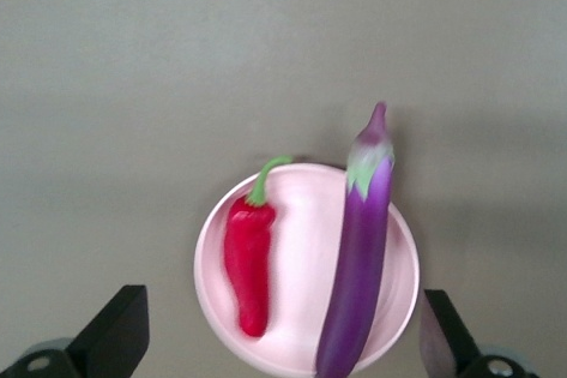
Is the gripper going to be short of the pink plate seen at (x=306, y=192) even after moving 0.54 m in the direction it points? No
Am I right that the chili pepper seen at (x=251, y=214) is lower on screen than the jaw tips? No
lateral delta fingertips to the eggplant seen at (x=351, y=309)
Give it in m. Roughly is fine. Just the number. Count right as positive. +0.04
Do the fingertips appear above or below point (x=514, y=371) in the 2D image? Above
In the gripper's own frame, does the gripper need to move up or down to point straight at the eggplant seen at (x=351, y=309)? down
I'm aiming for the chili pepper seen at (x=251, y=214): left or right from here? left
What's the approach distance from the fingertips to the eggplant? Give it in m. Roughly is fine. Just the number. 0.20
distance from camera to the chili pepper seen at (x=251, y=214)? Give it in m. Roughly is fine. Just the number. 0.39
